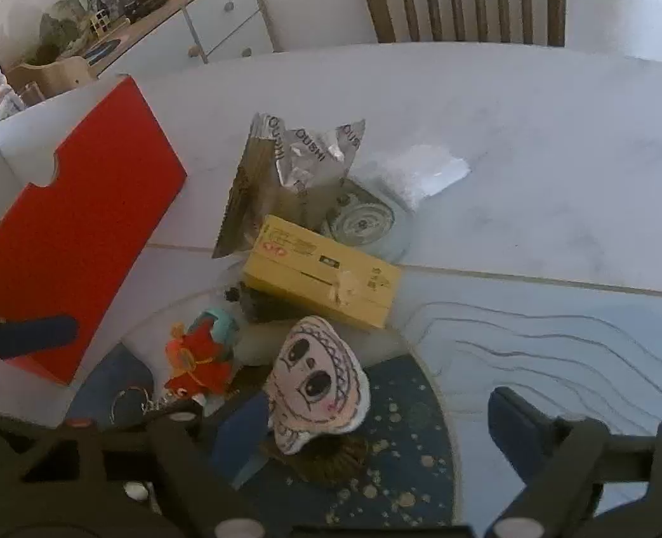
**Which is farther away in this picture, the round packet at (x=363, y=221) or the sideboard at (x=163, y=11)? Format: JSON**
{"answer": "sideboard"}

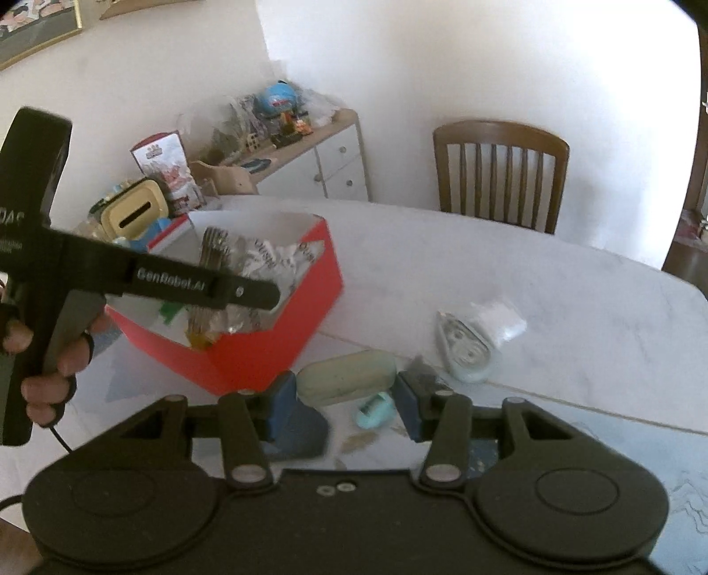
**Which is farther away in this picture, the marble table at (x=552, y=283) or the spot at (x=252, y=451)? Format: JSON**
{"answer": "marble table at (x=552, y=283)"}

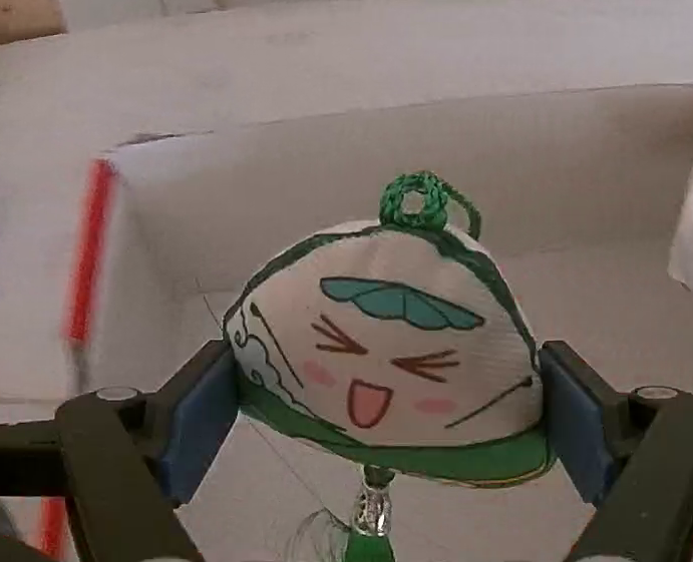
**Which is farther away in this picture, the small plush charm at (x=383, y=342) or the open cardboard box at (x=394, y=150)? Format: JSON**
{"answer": "open cardboard box"}

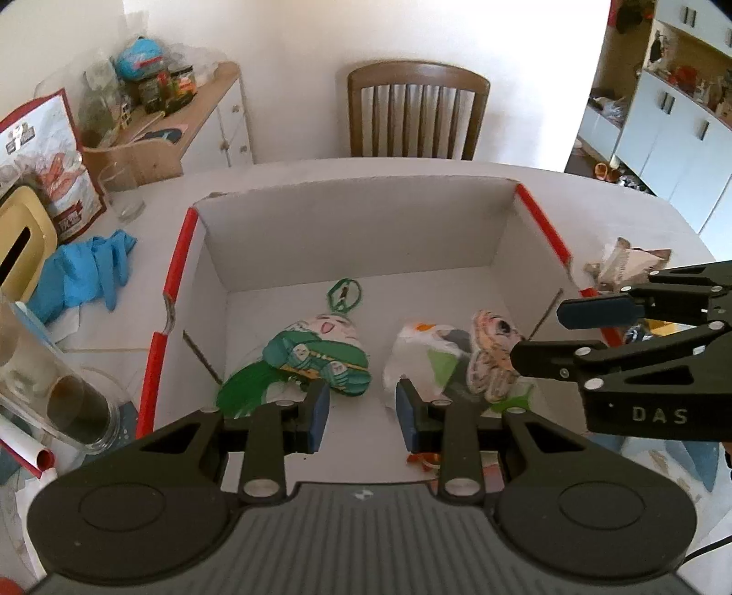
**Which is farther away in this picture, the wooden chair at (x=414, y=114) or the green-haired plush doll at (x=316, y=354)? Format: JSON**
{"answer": "wooden chair"}

